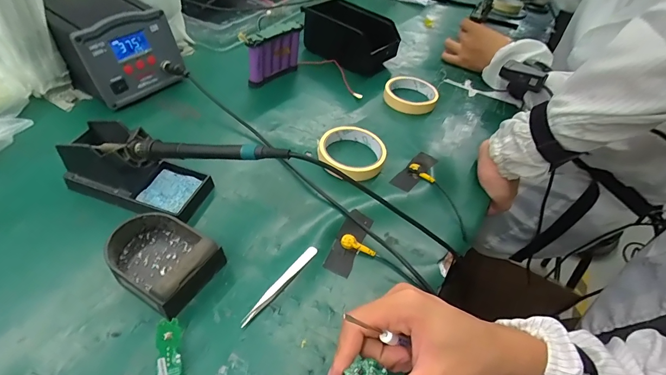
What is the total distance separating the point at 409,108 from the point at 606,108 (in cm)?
27.8

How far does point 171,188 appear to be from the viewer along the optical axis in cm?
41.9

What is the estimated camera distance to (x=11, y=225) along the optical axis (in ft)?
1.260

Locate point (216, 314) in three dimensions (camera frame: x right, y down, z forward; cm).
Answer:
(-11.0, 12.0, 34.0)

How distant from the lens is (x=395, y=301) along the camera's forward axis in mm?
252

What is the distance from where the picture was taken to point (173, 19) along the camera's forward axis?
0.626 metres

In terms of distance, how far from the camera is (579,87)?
389 millimetres

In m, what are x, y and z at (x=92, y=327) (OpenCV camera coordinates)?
(-0.213, 0.124, 0.319)

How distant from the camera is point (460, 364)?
0.239 meters

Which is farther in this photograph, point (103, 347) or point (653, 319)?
point (653, 319)

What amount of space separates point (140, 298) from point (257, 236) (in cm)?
12.5

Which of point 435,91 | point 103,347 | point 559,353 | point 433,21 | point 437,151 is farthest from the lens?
point 433,21

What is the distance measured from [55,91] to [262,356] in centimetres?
49.3

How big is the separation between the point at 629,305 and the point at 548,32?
818 mm

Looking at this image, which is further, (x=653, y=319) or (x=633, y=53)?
(x=653, y=319)

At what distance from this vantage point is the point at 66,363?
0.980 feet

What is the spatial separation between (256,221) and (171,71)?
288 millimetres

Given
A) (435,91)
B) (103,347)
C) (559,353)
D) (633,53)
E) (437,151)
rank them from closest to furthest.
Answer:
(559,353), (103,347), (633,53), (437,151), (435,91)

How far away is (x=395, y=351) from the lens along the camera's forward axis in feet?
0.853

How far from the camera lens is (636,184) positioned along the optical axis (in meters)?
0.687

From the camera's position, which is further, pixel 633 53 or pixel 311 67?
pixel 311 67

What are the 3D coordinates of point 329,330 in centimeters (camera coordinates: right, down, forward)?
(-0.3, 13.5, 34.1)

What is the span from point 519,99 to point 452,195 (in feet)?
1.095
